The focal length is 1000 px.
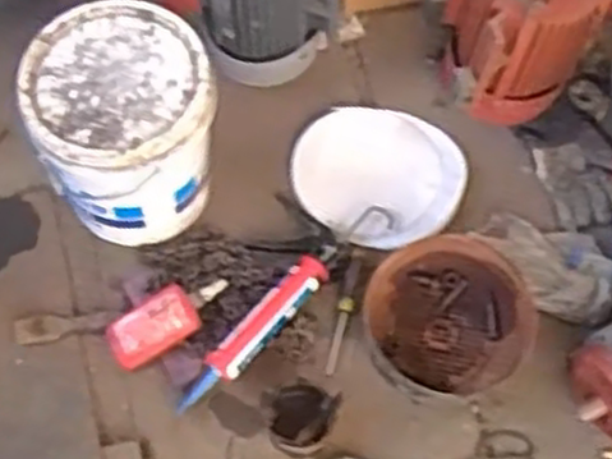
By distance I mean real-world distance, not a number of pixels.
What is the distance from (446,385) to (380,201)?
12.71 inches

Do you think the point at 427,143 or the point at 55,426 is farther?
the point at 427,143

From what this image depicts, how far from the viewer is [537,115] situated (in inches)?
67.94

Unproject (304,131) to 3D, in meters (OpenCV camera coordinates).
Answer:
(-0.003, -0.168, 1.725)

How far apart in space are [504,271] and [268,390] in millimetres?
413

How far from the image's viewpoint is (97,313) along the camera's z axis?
5.221 feet

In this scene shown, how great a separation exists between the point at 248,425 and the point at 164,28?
0.61 meters

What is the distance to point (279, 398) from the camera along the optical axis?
1527mm

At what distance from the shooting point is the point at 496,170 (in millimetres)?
1714

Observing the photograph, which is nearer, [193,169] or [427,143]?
[193,169]

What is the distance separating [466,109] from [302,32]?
1.013 feet

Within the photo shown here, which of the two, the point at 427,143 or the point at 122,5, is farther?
the point at 427,143

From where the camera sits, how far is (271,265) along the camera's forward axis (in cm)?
161.3

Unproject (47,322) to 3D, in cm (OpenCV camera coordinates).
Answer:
(-41.3, 14.9, 157.7)

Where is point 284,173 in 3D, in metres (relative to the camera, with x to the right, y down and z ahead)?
(-0.037, -0.094, 1.690)

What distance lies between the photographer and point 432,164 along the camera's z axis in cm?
170.1

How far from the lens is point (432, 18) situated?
1.70m

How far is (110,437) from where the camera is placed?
152.6 centimetres

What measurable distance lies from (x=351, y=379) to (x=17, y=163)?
2.271 feet

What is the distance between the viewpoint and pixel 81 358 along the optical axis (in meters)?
1.56

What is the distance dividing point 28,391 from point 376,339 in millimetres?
554
